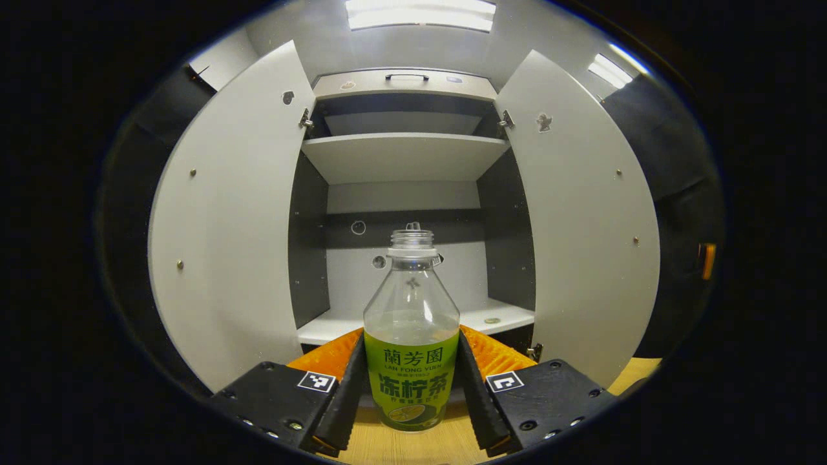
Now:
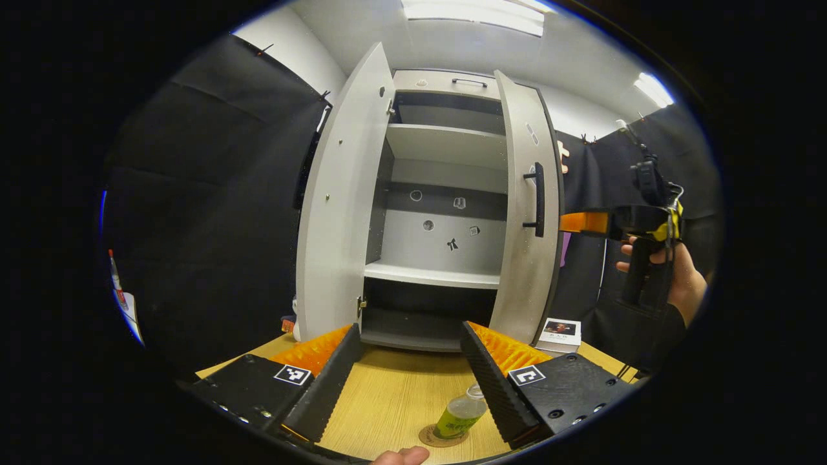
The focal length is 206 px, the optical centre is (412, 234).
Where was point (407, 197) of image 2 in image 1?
[348, 231]
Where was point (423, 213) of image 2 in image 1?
[371, 248]
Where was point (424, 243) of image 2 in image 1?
[378, 285]
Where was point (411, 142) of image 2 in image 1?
[343, 160]
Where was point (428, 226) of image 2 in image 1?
[378, 263]
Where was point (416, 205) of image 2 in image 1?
[360, 239]
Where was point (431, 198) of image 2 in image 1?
[379, 228]
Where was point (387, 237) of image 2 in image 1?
[333, 284]
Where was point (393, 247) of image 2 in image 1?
[340, 296]
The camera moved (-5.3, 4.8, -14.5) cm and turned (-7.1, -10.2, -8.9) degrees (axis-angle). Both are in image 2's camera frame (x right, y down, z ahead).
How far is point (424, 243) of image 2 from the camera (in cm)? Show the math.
Same point in image 1: (378, 285)
Lens distortion: too large to triangulate
Depth by eye ≈ 71.4 cm
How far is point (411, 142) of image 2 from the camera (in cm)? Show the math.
Same point in image 1: (343, 160)
Lens distortion: too large to triangulate
Depth by eye ≈ 58.4 cm
